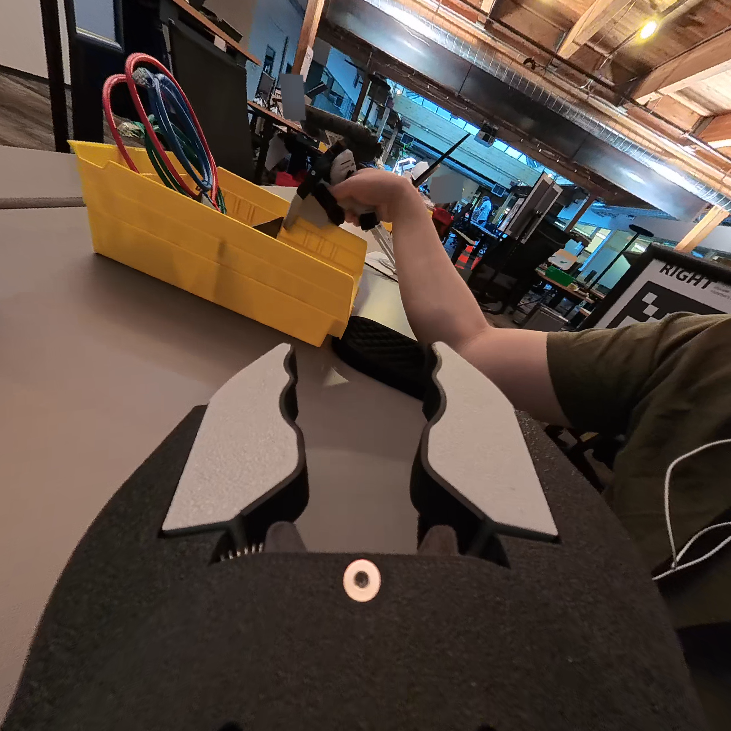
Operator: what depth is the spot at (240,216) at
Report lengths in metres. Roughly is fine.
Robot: 0.49m
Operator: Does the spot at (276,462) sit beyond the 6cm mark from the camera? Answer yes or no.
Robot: Yes
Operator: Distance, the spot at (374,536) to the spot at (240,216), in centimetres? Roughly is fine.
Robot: 49cm
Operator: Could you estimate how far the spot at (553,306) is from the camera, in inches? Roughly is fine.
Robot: 182in
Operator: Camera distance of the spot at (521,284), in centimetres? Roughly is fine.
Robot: 220cm
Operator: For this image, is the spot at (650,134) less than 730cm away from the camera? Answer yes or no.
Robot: Yes
